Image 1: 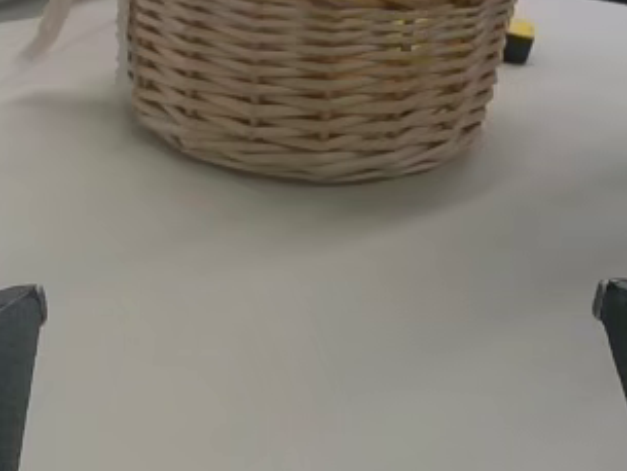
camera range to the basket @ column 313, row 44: 34.3 centimetres
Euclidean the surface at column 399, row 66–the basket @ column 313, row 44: 4.0 centimetres
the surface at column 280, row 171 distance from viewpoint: 37.7 centimetres
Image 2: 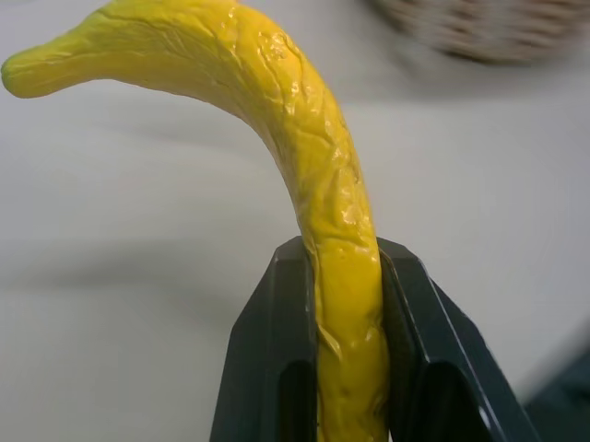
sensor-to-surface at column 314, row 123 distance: 7.9 centimetres
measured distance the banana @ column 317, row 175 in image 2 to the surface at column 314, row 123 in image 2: 1.2 centimetres
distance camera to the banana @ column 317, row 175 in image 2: 7.7 centimetres
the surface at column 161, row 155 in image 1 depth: 38.5 centimetres
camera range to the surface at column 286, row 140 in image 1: 36.8 centimetres
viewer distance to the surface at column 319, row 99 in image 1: 35.7 centimetres
